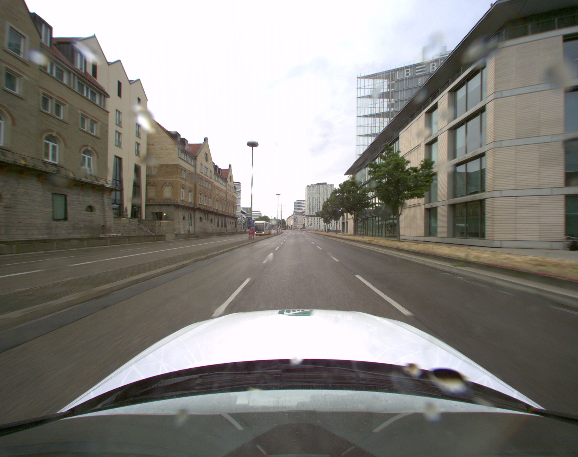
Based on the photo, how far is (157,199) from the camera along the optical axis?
126 feet

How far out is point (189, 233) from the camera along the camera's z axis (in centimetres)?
3900

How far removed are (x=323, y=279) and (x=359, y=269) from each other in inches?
86.4

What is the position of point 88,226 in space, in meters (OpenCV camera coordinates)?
(-20.23, -0.05, 21.41)

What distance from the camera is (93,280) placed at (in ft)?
19.2

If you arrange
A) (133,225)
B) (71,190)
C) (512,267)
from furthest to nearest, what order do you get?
(133,225) > (71,190) > (512,267)

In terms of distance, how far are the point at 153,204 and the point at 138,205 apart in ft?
8.26

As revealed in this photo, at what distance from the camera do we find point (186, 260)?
10.1m

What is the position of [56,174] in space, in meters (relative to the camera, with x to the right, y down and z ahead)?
(-20.50, -4.50, 18.76)

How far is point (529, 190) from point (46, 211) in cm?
3726

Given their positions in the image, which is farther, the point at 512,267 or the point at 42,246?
the point at 42,246

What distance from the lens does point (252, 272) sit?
25.6 ft

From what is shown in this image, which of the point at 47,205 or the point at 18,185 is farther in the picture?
the point at 47,205

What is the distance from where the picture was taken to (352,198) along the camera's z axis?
107 feet

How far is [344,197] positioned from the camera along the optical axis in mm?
32809

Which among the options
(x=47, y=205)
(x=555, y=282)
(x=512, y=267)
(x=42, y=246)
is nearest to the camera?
(x=555, y=282)

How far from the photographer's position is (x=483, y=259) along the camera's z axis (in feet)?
24.4

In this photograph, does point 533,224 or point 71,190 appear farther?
point 71,190

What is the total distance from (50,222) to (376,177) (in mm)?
27730

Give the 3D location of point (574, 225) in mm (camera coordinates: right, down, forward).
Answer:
(19560, -129, 15010)

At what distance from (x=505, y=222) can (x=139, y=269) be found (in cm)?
2264

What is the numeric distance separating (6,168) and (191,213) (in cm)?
2826

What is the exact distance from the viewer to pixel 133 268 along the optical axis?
7.75 metres
